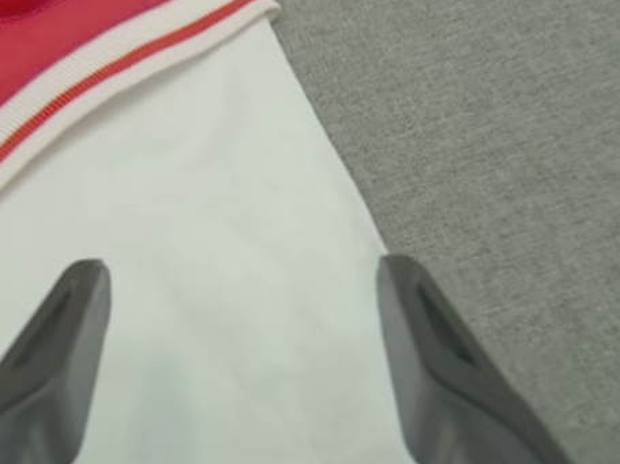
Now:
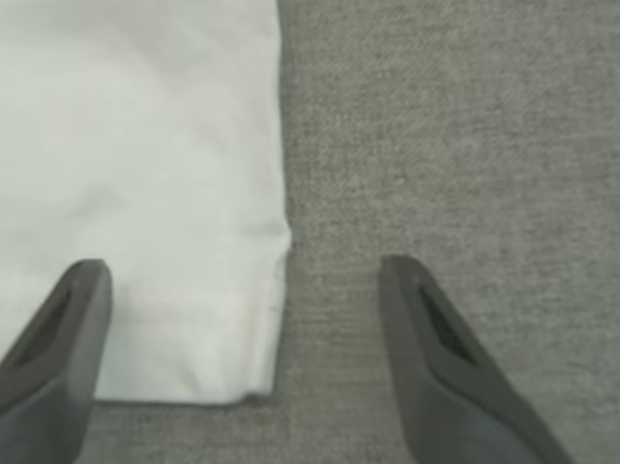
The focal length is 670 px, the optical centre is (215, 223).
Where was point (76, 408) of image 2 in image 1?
on the gripper
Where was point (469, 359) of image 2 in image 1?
on the gripper
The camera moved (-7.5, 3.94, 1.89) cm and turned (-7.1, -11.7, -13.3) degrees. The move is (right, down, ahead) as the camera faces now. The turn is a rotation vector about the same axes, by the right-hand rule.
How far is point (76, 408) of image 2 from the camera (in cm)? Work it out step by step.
In image 1: it moves with the camera, so can't triangulate
Estimated depth ≈ 8.6 cm
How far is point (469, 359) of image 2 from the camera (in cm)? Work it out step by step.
In image 1: it moves with the camera, so can't triangulate
Estimated depth ≈ 8.4 cm
